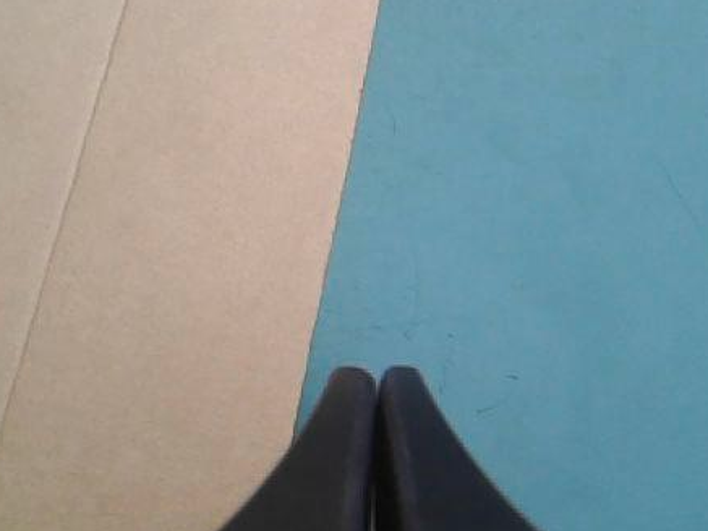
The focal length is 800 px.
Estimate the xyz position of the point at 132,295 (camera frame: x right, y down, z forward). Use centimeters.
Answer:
(-8.1, 1.1, 29.4)

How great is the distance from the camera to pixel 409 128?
0.320 m

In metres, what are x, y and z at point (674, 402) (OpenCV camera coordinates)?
(0.123, 0.052, 0.311)

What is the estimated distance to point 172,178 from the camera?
0.304 m

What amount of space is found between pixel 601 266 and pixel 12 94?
237 millimetres

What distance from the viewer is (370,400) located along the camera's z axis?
4.21 inches

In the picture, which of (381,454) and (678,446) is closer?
(381,454)

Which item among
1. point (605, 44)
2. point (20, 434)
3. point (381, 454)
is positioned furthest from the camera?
point (605, 44)

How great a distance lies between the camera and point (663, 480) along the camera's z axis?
12.01 inches

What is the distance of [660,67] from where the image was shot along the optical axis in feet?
1.110

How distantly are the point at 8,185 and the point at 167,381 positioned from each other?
9.3 centimetres

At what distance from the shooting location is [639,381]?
1.021 ft

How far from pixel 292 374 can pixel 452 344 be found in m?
0.062

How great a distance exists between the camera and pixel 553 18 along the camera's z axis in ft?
1.105

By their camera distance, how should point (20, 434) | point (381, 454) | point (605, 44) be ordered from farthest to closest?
point (605, 44) > point (20, 434) > point (381, 454)

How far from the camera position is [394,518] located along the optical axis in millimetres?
89

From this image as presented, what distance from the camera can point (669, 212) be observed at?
32.6 centimetres

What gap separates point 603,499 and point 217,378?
0.148 metres

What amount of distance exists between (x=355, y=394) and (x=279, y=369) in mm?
190

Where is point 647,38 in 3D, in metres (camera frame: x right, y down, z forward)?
(0.127, -0.098, 0.340)

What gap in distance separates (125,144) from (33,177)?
0.035 m

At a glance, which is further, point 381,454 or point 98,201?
point 98,201
